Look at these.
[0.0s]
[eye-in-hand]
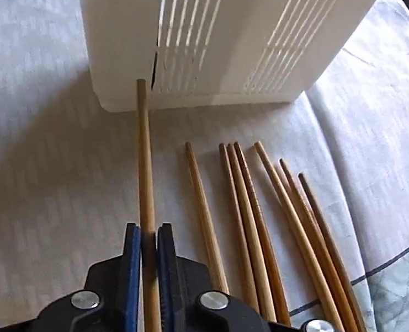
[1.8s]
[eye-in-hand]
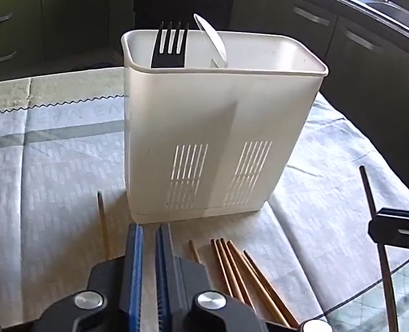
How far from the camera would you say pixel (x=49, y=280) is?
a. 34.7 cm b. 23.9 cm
b
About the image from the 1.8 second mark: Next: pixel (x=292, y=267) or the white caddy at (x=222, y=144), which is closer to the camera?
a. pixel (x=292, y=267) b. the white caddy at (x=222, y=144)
b
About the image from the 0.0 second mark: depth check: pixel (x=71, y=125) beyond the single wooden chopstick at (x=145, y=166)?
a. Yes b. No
a
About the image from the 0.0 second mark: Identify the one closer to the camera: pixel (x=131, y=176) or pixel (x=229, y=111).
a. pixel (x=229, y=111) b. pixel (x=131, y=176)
b
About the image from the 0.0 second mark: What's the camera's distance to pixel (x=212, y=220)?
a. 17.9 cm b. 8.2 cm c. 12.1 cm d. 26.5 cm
a
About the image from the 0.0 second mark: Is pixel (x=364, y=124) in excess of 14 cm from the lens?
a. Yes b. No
a
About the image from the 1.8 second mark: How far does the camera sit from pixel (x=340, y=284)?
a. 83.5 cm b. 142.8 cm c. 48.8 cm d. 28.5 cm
d
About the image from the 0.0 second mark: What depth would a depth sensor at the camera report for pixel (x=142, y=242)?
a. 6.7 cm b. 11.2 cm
b
